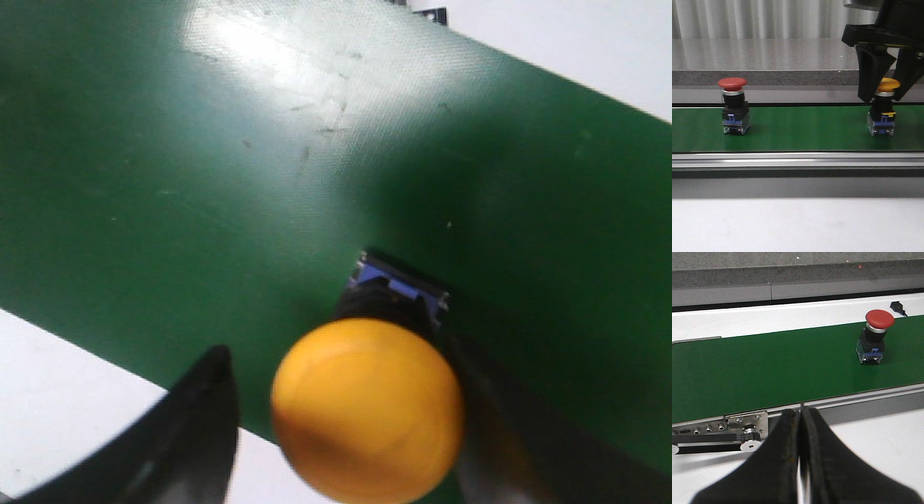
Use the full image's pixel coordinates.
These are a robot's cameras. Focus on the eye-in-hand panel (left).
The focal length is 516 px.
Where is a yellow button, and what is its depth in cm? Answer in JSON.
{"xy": [367, 407], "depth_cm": 9.0}
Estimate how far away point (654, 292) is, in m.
0.159
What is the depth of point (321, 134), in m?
0.165
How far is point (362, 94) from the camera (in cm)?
16.1
